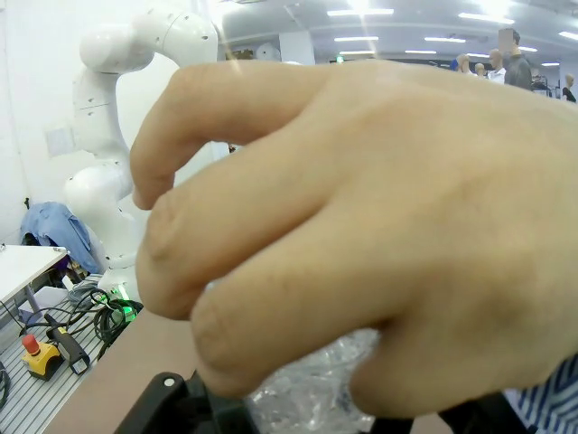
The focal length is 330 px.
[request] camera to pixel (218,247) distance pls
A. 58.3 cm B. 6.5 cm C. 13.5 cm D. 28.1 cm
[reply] B
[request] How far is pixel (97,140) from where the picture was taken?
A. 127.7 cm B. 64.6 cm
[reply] B
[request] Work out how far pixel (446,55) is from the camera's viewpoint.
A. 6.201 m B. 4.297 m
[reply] B
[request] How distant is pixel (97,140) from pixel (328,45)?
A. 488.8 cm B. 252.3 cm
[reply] A
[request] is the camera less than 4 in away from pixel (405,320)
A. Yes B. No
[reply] A
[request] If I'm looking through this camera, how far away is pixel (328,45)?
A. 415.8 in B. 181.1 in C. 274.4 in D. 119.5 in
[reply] B
